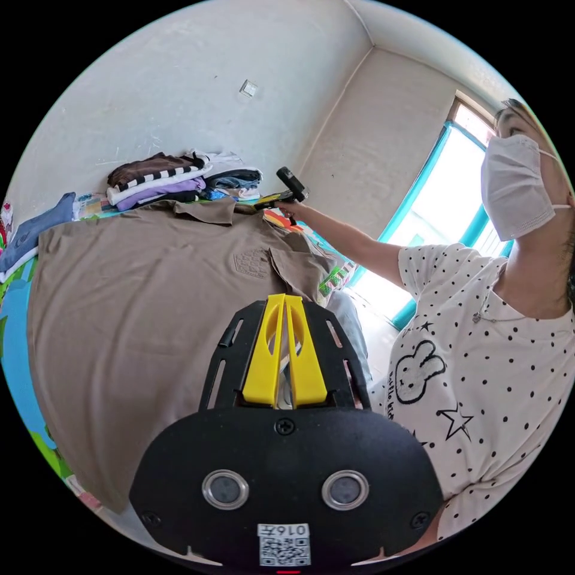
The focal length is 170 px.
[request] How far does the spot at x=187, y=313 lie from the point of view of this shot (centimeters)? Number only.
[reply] 26
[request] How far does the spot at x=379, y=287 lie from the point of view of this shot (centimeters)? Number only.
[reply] 189
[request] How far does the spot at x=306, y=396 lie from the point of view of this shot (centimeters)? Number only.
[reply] 6
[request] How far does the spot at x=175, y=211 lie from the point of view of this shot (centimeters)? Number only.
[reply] 49
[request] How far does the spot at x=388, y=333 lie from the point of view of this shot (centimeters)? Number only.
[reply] 182
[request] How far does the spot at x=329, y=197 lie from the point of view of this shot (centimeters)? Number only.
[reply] 166
